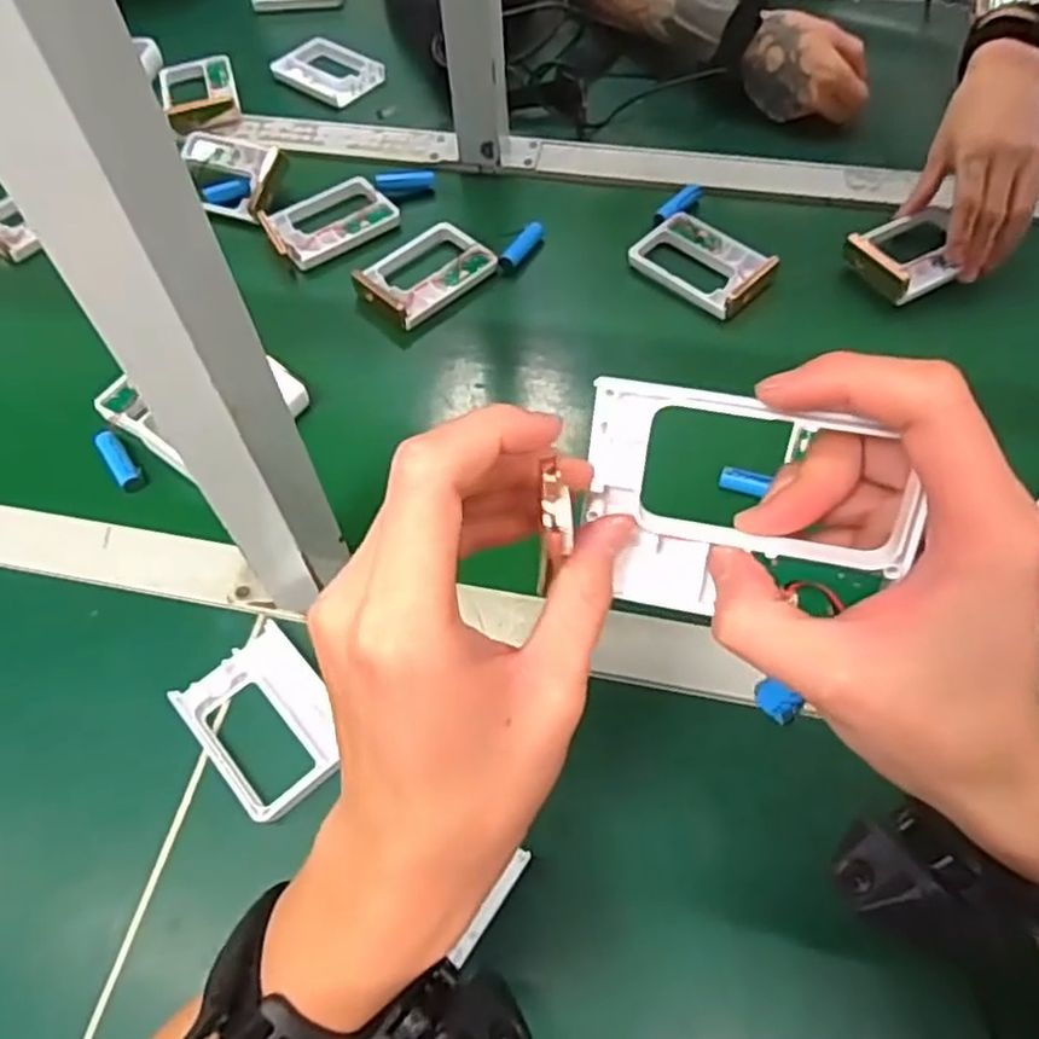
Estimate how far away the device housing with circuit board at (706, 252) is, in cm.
62.0
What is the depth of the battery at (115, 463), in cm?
54.2
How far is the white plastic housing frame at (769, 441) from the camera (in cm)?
23.2
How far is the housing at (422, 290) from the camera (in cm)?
63.1
